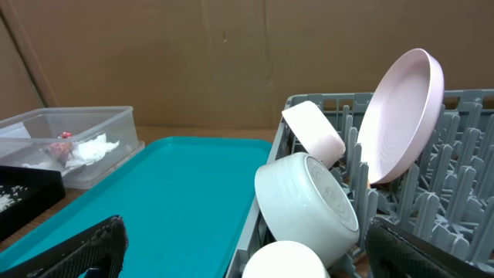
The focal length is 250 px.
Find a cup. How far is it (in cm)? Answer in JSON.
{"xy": [282, 262], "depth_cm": 16.4}
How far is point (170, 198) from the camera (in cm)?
42.1
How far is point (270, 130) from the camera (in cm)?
64.3
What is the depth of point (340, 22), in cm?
50.3
